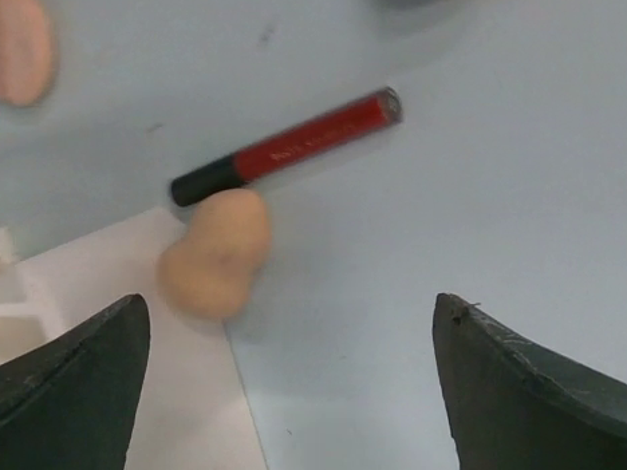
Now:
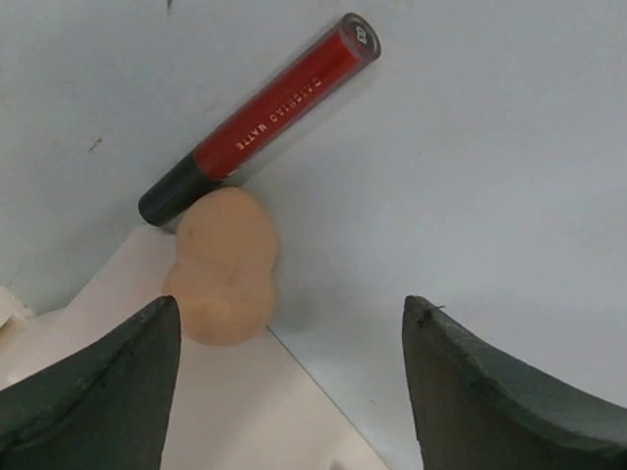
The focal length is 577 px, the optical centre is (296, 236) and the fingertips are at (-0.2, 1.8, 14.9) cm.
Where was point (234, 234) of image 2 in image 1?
[238, 229]
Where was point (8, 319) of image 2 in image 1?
out of view
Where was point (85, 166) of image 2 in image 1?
[136, 142]
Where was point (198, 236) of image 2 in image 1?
[212, 216]
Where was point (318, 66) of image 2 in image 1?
[354, 116]
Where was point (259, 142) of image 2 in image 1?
[290, 159]
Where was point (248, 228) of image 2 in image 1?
[251, 227]
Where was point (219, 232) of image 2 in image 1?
[229, 218]
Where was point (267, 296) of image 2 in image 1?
[244, 288]
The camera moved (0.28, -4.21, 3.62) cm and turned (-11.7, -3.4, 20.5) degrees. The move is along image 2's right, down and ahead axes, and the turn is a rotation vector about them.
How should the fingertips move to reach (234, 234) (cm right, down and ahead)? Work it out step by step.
Match in image 1: (238, 229)
Lens distortion: small
Corrected for the turn = (238, 229) rotated by (11.7, 3.4, -20.5) degrees = (251, 127)
Disparity in y = 127 - 234 = -107 px
Pixels from centre = 127 - 236 = -109 px
Depth = (focal length * move down - pixels from centre * move ahead) / disparity = (577 * (-4.21) - (-109) * 3.62) / (-107) = (-2429.17 - (-394.58)) / (-107) = -2034.59 / (-107) = 19.0 cm
Right of the camera = (x - centre x) * depth / focal length = (234 - 296) * 19.0 / 577 = -2.0 cm
Down from the camera = (y - centre y) * depth / focal length = (234 - 236) * 19.0 / 577 = -0.1 cm
From the fingertips = (right, down, depth) - fingertips = (-2.0, -0.1, 19.0) - (-0.2, 1.8, 14.9) = (-1.8, -1.9, 4.1) cm
Would the fingertips close on that exact spot? no
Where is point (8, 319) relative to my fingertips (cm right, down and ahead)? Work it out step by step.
Match in image 1: out of view, so can't triangulate
Estimated depth ≈ 30.2 cm
Right of the camera = (x - centre x) * depth / focal length = (8 - 296) * 30.2 / 577 = -15.1 cm
Down from the camera = (y - centre y) * depth / focal length = (319 - 236) * 30.2 / 577 = 4.3 cm
From the fingertips = (right, down, depth) - fingertips = (-15.1, 4.3, 30.2) - (-0.2, 1.8, 14.9) = (-14.9, 2.5, 15.3) cm
Would the fingertips close on that exact spot? no
